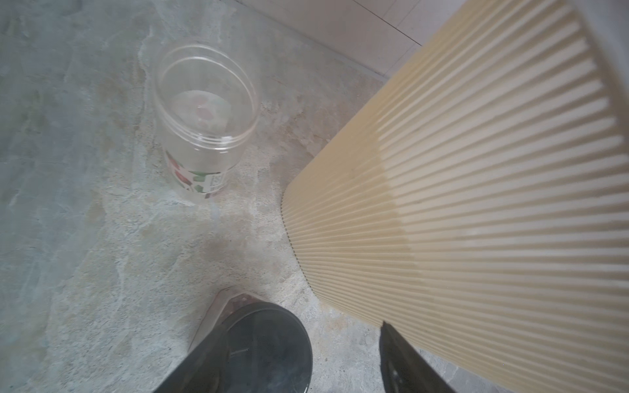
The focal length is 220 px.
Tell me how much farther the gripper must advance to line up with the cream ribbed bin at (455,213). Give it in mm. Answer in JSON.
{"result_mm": 40}
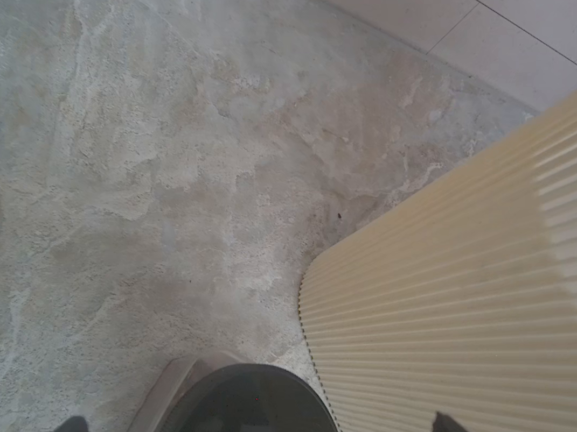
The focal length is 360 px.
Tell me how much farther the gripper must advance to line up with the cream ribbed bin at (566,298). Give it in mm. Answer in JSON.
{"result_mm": 39}
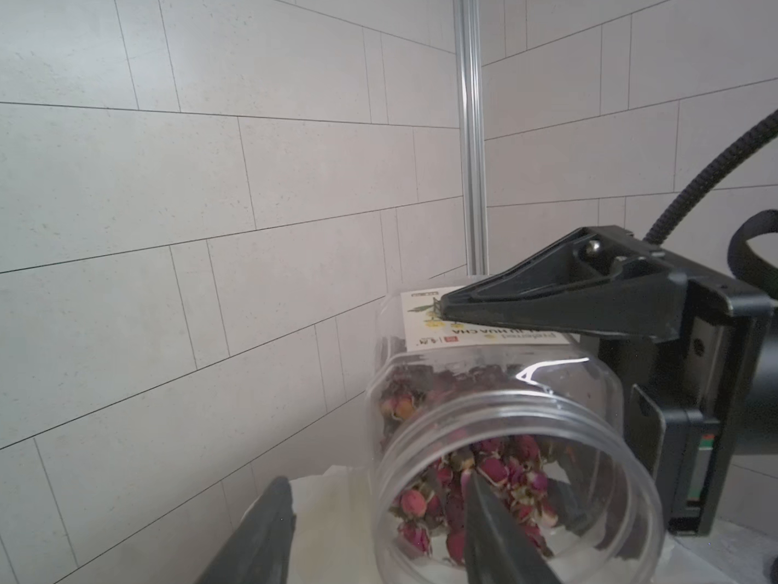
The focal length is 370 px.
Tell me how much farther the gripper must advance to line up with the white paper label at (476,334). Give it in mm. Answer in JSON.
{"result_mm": 55}
